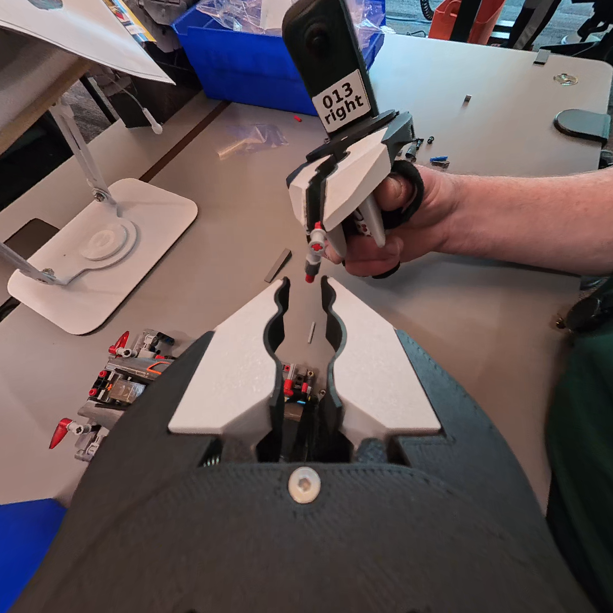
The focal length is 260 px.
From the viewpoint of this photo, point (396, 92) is 18 inches away.
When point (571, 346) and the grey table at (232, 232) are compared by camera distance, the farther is the grey table at (232, 232).
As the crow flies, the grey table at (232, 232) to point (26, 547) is 13 inches.
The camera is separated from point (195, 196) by 15 inches.
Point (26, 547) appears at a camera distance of 7 inches.
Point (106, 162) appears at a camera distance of 17 inches.
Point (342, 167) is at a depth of 5 inches.
